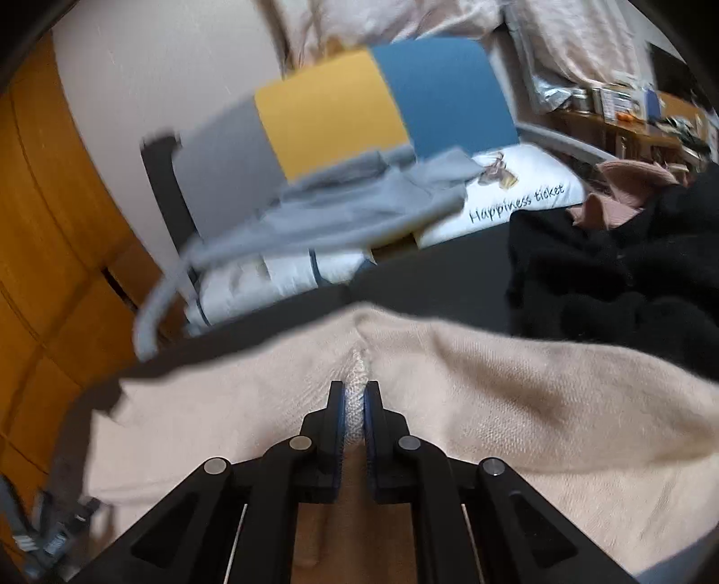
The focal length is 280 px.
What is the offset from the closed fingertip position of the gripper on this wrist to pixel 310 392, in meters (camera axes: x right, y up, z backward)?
(-0.032, -0.020, -0.057)

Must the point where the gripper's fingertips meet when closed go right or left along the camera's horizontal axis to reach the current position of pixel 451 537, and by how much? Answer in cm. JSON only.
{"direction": "right", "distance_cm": 2.0}

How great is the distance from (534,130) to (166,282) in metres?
1.184

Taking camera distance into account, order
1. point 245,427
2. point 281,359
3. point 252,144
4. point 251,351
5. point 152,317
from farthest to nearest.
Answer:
point 252,144 → point 152,317 → point 251,351 → point 281,359 → point 245,427

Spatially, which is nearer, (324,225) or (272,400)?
(272,400)

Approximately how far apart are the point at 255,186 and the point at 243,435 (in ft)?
2.548

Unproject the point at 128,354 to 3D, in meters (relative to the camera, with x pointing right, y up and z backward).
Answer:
(-0.926, -0.173, -0.839)

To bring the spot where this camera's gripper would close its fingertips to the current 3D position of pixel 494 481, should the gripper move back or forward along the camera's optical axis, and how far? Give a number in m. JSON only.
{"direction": "back", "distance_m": 0.071}

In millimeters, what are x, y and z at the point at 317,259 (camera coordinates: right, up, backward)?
(-79, 115, -589)

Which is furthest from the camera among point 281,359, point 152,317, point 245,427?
point 152,317

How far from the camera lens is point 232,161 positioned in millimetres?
707

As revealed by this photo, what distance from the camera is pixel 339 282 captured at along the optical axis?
0.331 m

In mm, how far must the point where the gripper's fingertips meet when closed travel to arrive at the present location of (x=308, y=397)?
67

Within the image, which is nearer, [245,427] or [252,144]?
[245,427]

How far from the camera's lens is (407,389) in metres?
0.169

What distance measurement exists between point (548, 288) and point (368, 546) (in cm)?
22.2

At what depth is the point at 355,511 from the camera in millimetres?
117

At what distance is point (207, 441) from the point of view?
0.189m

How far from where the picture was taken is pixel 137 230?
1.042m

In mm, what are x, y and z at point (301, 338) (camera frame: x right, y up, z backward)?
(-46, -23, -238)

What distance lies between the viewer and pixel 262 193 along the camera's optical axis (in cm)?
76.0

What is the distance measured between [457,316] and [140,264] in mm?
1401

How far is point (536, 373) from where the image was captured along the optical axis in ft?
0.395

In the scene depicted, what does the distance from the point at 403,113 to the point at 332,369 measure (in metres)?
0.756

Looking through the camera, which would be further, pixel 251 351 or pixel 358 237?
pixel 358 237

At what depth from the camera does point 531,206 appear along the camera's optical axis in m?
0.496

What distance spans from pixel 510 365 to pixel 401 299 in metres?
0.146
